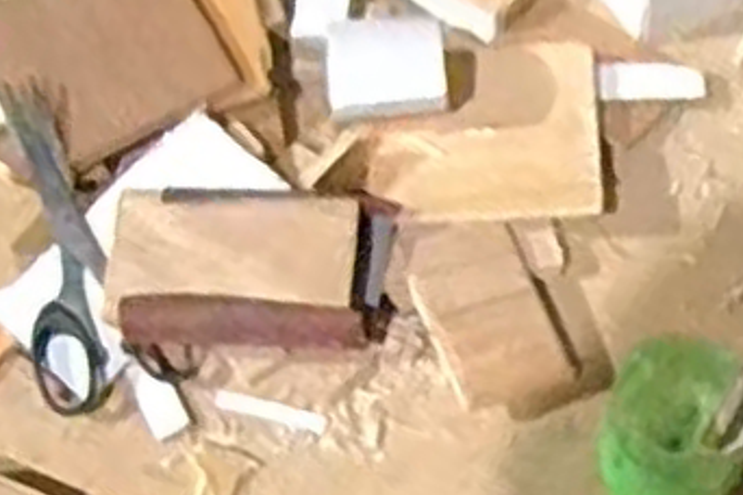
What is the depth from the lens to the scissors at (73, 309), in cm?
56.3
